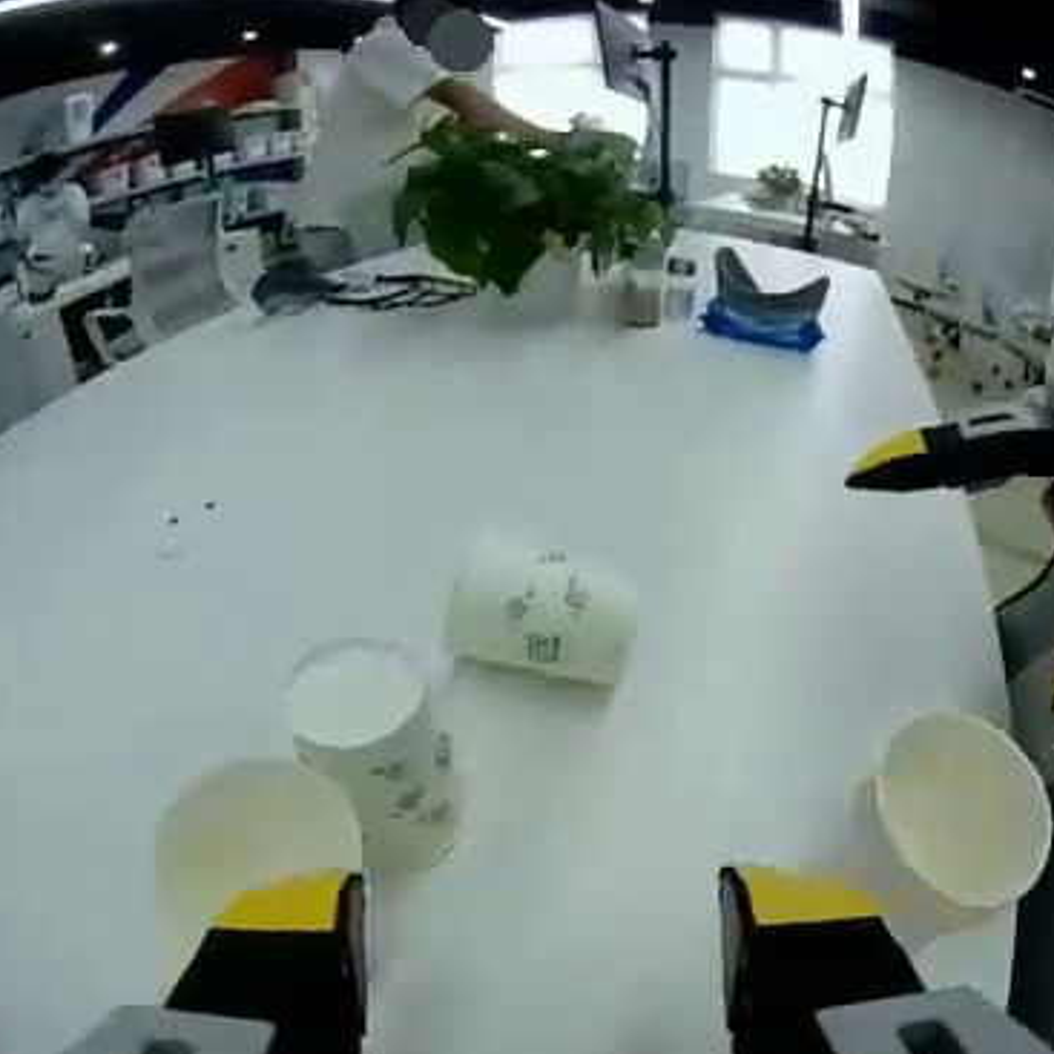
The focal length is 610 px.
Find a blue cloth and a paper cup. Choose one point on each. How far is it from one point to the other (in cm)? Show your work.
Blue cloth: pixel (725, 320), depth ≈ 76.5 cm
Paper cup: pixel (532, 607), depth ≈ 28.2 cm
Gap across the image ≈ 46.9 cm
Depth gap = 76.5 − 28.2 = 48.3 cm
Straight-line distance = √(gap across the image² + depth gap²) = √(46.9² + 48.3²) = 67.3 cm
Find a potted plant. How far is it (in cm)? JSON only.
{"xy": [495, 202], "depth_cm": 63.6}
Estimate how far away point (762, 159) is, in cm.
386.1
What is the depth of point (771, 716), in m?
0.30
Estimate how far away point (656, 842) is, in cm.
24.7
